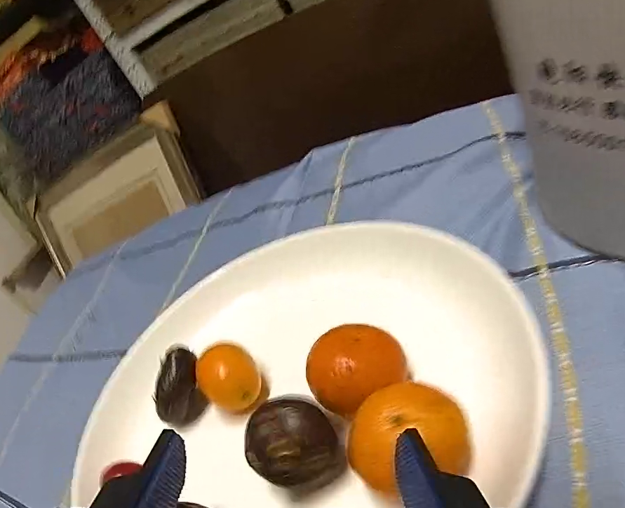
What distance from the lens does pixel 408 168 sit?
37.4 centimetres

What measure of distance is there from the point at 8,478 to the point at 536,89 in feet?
1.616

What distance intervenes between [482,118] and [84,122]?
47.96 inches

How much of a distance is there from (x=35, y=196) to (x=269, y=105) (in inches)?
34.01

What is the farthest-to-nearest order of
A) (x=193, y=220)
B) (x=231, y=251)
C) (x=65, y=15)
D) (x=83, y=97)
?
(x=65, y=15)
(x=83, y=97)
(x=193, y=220)
(x=231, y=251)

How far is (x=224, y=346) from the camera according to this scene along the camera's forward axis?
22.6cm

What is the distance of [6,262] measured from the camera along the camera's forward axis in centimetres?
118.0

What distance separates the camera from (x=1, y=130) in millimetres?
1212

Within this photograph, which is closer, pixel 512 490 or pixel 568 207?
pixel 512 490

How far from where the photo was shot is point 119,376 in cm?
25.9

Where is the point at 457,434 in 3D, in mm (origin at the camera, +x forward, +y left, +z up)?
(136, -52, -61)

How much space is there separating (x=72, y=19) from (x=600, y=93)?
175.2cm

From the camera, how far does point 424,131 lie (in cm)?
41.8

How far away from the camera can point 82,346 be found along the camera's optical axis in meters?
0.401

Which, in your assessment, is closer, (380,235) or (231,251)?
(380,235)

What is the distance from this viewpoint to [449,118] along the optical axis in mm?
419

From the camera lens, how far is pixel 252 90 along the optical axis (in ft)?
3.219

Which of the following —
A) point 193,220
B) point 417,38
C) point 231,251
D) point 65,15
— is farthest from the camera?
point 65,15

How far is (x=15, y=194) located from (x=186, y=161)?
723 mm

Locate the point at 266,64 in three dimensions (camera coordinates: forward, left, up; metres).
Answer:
(0.943, 0.100, 0.449)

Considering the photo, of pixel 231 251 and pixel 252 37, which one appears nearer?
pixel 231 251

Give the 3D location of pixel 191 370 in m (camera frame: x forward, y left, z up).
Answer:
(0.231, 0.068, -0.065)

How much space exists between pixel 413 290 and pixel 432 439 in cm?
11.0
